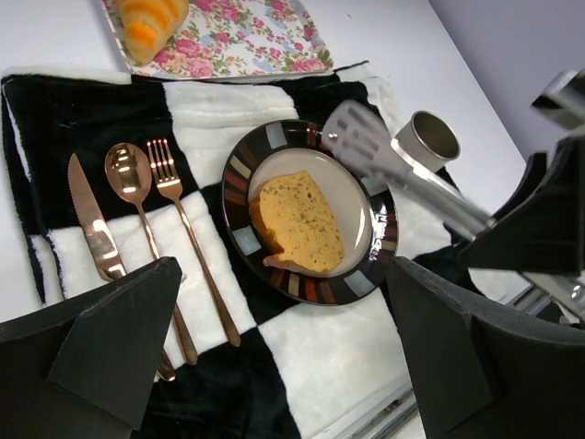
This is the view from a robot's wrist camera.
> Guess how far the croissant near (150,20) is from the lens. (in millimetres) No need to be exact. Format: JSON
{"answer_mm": 390}
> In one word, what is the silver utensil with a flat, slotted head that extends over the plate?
Spatula
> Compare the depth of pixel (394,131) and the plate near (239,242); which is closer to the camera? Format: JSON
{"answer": "plate near (239,242)"}
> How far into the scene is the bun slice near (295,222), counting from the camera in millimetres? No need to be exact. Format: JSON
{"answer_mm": 368}
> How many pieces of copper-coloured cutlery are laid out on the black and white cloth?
There are three pieces of copper-coloured cutlery on the cloth.
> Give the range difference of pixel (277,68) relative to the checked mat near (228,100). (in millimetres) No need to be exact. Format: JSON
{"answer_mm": 88}
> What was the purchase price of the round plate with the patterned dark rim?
The price of the plate cannot be determined from the photo.
